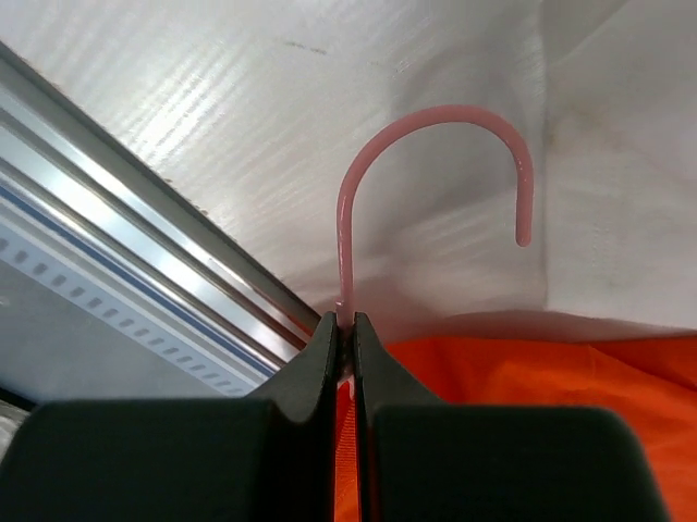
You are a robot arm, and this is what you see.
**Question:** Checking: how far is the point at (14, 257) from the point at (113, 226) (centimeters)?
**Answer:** Roughly 9.0 centimeters.

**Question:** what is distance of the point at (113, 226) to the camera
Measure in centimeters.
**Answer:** Roughly 19.4 centimeters.

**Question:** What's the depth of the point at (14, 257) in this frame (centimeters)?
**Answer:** Roughly 23.5 centimeters.

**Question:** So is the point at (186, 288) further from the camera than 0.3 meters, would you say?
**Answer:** No.

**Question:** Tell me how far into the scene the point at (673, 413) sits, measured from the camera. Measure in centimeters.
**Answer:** Roughly 16.7 centimeters.

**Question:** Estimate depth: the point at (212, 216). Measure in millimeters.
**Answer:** Roughly 174 millimeters.

